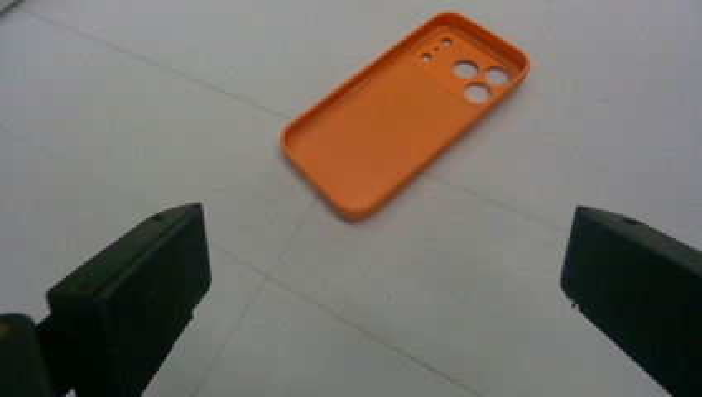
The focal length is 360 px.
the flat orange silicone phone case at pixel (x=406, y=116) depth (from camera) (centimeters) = 22.6
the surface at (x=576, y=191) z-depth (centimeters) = 19.8
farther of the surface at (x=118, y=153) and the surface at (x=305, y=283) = surface at (x=118, y=153)
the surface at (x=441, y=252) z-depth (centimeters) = 18.9
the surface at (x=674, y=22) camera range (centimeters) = 24.6
